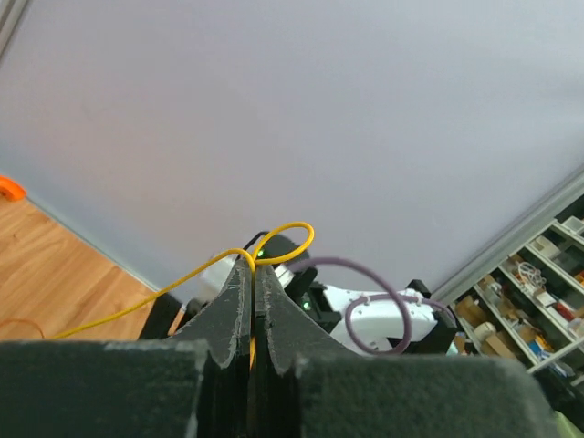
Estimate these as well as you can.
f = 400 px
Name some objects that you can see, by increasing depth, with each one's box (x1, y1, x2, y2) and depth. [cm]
cardboard box: [516, 324, 539, 343]; 407.9 cm
cardboard box: [497, 297, 520, 321]; 437.1 cm

